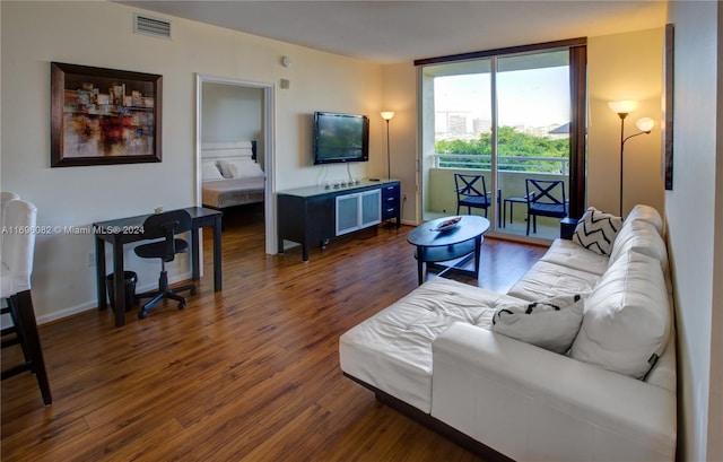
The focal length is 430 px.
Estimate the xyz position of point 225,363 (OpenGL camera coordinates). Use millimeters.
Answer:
(-860, -835, -2723)

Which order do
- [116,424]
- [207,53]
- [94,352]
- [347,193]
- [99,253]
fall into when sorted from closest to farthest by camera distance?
1. [116,424]
2. [94,352]
3. [99,253]
4. [207,53]
5. [347,193]

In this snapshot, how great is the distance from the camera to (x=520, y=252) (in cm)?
532

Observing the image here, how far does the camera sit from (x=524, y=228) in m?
5.93

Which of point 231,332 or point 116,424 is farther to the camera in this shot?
point 231,332

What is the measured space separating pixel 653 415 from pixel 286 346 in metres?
2.17

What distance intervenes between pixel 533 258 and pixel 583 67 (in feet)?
7.51

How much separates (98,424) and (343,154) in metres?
4.52

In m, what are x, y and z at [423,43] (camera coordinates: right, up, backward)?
(0.74, 2.25, -5.18)

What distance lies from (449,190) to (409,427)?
495 cm

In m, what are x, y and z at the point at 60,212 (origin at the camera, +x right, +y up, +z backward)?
(-2.32, 0.14, -3.33)

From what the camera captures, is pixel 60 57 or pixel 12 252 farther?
pixel 60 57

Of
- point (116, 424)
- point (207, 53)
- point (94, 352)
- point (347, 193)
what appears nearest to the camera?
point (116, 424)

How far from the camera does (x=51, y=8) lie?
3129mm

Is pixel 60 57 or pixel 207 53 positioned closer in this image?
pixel 60 57

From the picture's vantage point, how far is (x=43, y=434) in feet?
6.78

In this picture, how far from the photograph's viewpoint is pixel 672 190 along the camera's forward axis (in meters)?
2.52

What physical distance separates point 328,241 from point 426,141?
2.25 meters

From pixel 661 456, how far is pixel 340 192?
14.6ft

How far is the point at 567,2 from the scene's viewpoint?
12.1 ft

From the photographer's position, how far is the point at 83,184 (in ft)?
11.3

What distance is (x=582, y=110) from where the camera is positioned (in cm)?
510

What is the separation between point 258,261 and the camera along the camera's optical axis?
4.98m
